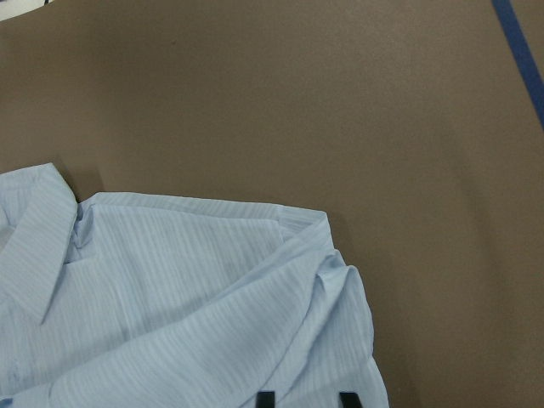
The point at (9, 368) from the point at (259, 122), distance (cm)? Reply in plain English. The direct distance between the point at (9, 368) and the point at (259, 122) works out to 27.6 centimeters.
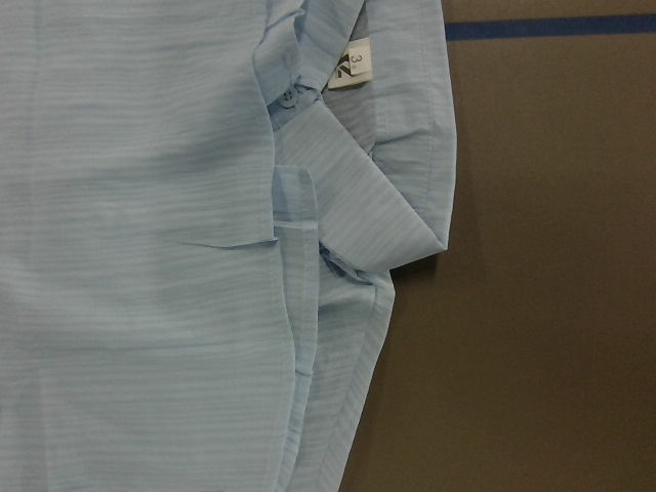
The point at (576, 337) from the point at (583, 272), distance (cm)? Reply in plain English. The direct distance between the point at (576, 337) and the point at (583, 272) works out to 3.3 centimeters.
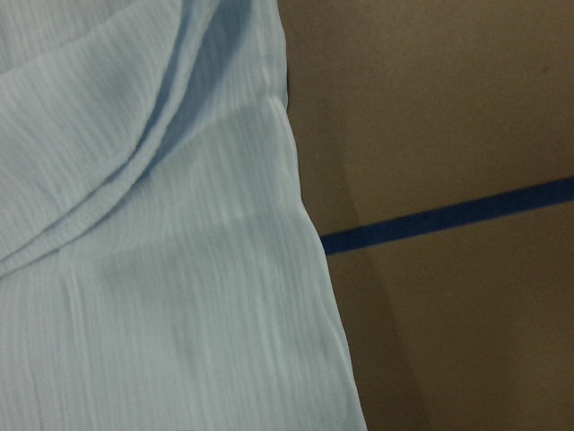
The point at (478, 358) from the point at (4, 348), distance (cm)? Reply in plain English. The direct distance between the point at (478, 358) and the point at (4, 348) works out to 22.9 centimeters.
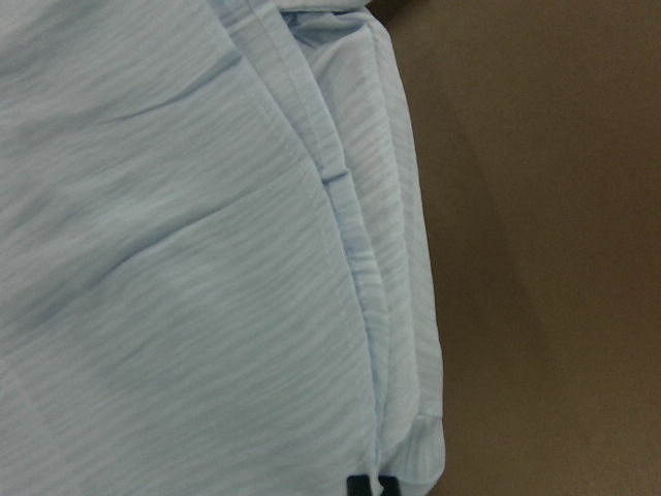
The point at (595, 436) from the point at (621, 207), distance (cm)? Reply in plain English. The direct distance between the point at (595, 436) and the point at (621, 207) works out to 9.9 centimeters.
